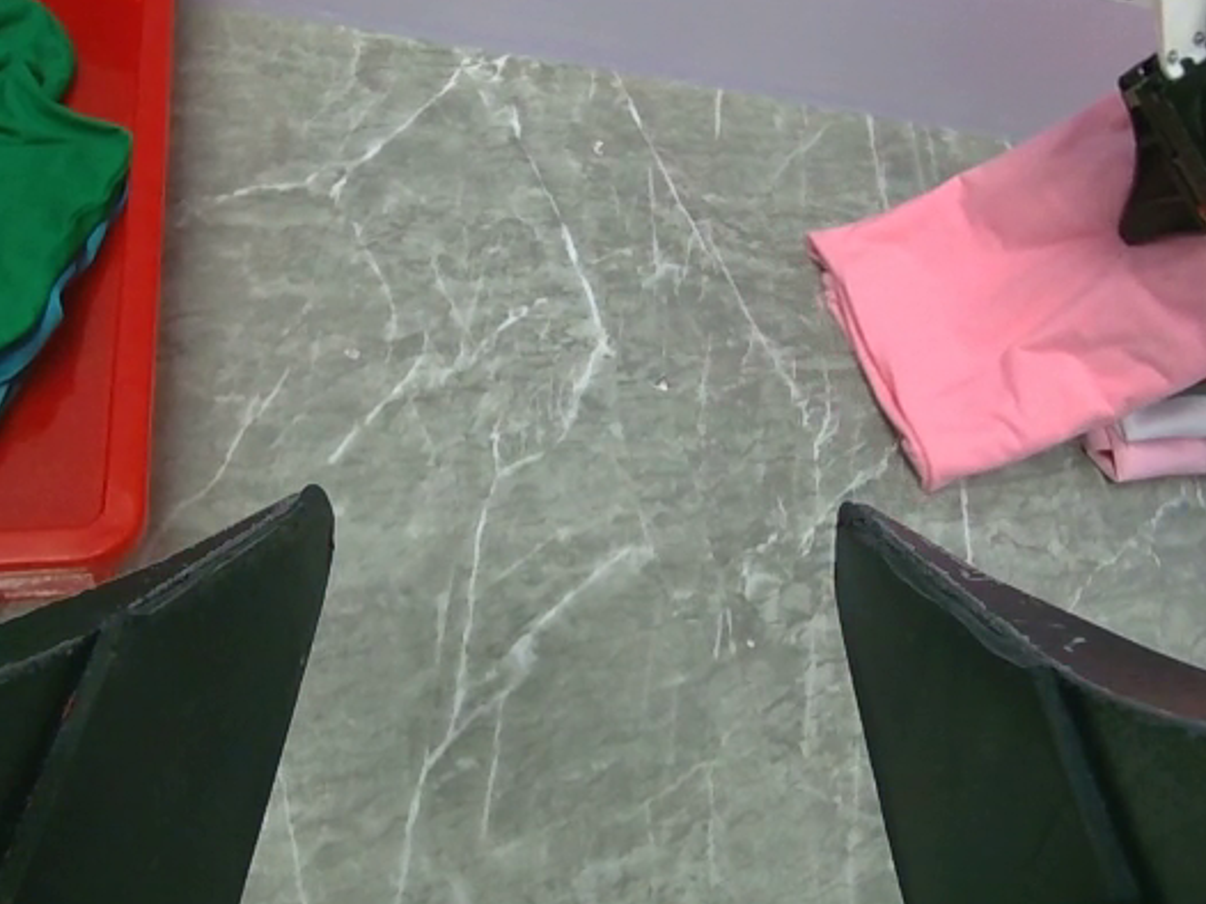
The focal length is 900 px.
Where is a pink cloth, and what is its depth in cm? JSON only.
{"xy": [1009, 326], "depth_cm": 59.0}
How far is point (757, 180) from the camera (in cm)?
67.5
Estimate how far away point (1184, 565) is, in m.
0.61
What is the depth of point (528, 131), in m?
0.62
